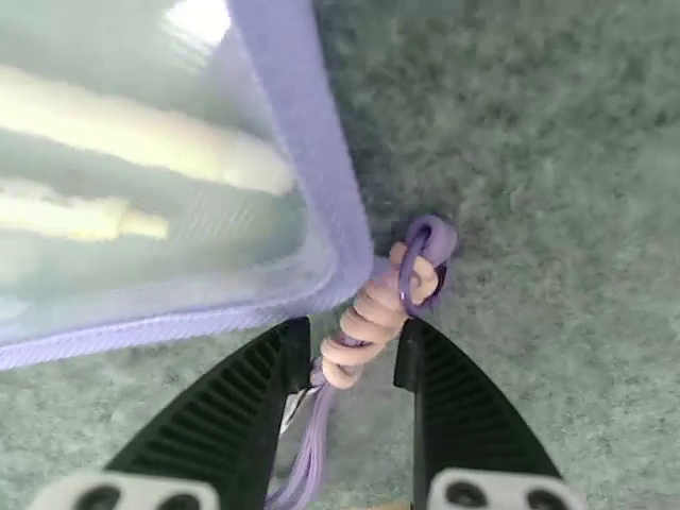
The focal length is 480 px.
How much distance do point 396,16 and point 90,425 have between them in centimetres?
16.1

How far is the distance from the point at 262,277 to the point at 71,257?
5.3cm

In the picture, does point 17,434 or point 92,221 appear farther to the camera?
point 17,434

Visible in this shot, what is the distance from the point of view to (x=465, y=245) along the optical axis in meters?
0.13

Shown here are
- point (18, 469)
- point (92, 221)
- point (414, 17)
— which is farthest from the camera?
point (18, 469)

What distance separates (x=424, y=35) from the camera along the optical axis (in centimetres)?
10.5

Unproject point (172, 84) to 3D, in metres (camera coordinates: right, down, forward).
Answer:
(-0.041, -0.039, 0.111)

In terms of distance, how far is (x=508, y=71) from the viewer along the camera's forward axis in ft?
0.36

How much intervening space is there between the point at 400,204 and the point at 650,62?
0.212ft

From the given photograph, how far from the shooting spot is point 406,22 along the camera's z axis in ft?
0.34

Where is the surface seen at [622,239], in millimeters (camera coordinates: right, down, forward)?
(74, -4, 130)

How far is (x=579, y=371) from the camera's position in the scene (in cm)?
15.4

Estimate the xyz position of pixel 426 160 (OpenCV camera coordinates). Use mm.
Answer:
(19, -24, 119)

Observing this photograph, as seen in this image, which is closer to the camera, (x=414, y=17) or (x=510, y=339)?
(x=414, y=17)

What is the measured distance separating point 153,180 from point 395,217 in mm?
63

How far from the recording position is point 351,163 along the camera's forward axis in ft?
0.39

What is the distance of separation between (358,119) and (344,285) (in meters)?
0.04

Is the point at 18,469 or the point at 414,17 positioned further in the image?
the point at 18,469

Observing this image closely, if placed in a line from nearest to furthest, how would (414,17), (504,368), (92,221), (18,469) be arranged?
(414,17)
(92,221)
(504,368)
(18,469)

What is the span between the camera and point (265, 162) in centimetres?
12.0

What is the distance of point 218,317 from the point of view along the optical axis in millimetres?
138

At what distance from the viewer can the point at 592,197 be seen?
12.4cm

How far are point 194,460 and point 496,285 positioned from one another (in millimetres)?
92
